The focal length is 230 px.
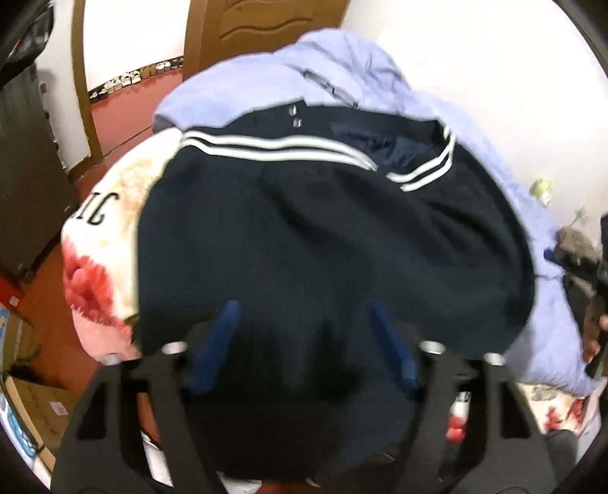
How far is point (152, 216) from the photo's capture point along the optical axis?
0.165 meters

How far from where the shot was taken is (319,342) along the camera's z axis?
169 millimetres

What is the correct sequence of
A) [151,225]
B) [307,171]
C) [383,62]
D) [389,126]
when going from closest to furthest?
1. [151,225]
2. [307,171]
3. [389,126]
4. [383,62]

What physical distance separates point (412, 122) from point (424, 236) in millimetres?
220

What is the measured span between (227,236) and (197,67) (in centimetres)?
152.5

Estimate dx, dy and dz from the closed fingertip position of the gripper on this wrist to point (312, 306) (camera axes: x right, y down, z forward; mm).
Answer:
(9, 13, 50)

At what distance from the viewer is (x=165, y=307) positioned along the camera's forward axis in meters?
0.139

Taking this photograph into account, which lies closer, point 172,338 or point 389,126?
point 172,338

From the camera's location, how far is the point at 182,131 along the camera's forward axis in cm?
25.3

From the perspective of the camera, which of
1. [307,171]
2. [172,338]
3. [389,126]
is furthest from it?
[389,126]

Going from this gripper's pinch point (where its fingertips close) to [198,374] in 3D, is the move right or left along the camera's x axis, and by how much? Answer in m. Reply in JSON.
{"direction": "left", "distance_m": 0.034}

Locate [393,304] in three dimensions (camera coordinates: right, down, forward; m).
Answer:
(0.079, 0.050, 0.188)

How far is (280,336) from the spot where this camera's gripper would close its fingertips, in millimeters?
52

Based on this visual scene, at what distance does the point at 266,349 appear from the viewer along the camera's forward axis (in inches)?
6.31

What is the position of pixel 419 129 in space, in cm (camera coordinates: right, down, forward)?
(19.5, -19.5, 31.9)

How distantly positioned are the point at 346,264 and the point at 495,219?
26.8cm

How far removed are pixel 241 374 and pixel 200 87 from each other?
0.408m

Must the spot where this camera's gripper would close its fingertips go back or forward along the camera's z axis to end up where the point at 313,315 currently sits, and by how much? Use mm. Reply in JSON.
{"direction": "forward", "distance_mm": 47}

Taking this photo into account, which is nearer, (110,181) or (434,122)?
(110,181)

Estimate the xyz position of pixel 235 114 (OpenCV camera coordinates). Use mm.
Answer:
(-90, -180, 274)

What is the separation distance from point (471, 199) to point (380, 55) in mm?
646

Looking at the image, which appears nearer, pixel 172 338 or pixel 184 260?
pixel 172 338

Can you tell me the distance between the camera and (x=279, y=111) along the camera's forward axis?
0.823 feet

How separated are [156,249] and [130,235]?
0.066 meters

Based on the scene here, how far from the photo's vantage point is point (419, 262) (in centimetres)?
21.1

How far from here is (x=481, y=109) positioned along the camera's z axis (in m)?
0.698

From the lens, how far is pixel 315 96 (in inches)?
14.36
